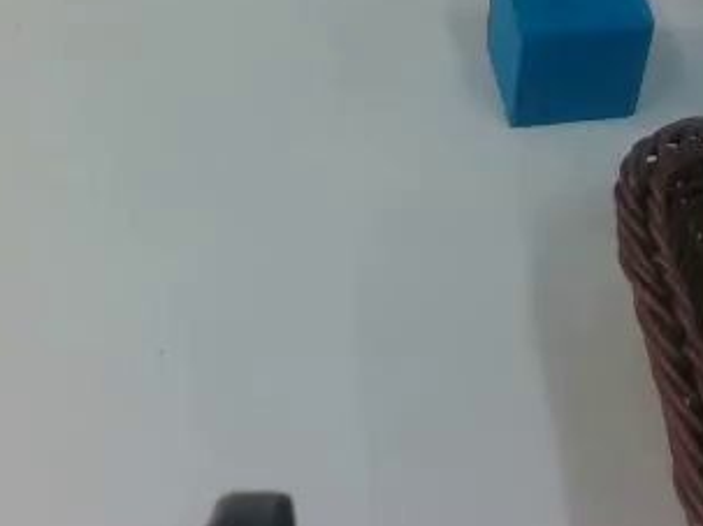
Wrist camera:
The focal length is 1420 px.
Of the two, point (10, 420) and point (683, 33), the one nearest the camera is point (10, 420).
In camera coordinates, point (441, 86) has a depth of 0.553 m.
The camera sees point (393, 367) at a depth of 0.472 m.
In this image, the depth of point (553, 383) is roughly 0.469 m.
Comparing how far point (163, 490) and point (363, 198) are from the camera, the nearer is point (163, 490).
